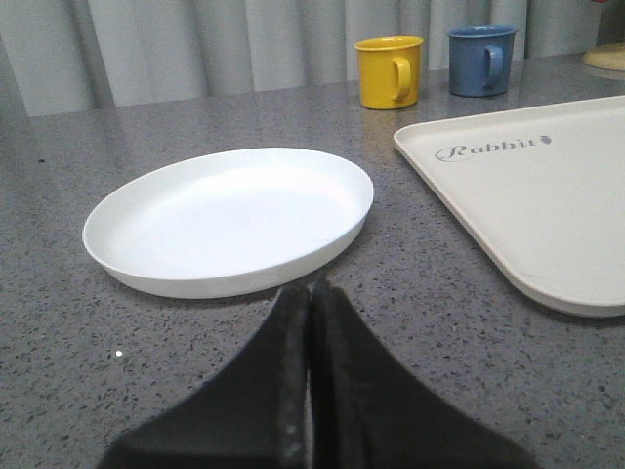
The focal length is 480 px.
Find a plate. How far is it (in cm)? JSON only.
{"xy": [229, 220], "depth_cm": 33.6}
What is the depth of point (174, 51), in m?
0.666
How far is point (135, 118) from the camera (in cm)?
62.6
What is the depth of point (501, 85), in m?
0.558
